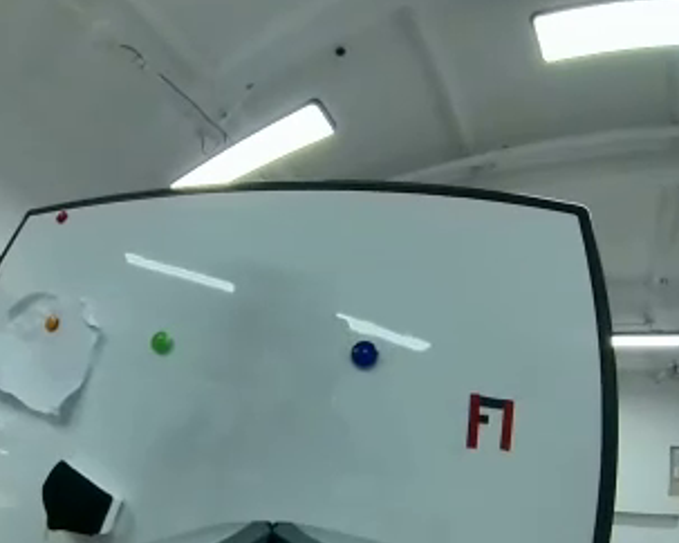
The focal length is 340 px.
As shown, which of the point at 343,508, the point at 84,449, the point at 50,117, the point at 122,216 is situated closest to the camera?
the point at 343,508

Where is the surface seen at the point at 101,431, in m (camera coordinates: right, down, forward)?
(-0.309, 0.199, 0.337)

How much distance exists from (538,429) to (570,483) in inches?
2.53

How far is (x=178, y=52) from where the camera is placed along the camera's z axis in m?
2.137

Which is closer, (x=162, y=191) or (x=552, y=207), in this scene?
(x=552, y=207)

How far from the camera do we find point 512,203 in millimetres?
479

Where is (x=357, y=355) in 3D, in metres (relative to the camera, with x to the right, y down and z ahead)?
(0.021, 0.091, 0.367)

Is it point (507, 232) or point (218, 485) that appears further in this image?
point (507, 232)

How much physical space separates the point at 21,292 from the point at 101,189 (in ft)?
8.067

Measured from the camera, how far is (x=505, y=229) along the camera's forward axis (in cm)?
45.3

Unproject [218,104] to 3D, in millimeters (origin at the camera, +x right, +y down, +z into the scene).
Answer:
(-868, -1318, 2473)

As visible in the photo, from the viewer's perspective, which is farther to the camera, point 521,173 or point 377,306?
point 521,173

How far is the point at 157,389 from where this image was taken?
14.47 inches

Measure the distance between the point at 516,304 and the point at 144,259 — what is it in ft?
1.767

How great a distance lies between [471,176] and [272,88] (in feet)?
5.063

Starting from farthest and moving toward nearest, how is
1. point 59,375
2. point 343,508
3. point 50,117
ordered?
point 50,117 > point 59,375 > point 343,508

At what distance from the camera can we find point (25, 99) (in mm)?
1692

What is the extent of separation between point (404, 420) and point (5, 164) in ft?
10.751

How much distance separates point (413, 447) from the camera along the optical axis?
30.9cm

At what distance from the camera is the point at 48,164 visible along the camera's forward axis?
2.113 meters

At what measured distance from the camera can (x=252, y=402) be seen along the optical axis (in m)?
0.349

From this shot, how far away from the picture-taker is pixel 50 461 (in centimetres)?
31.4

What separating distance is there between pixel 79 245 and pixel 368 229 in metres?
0.550
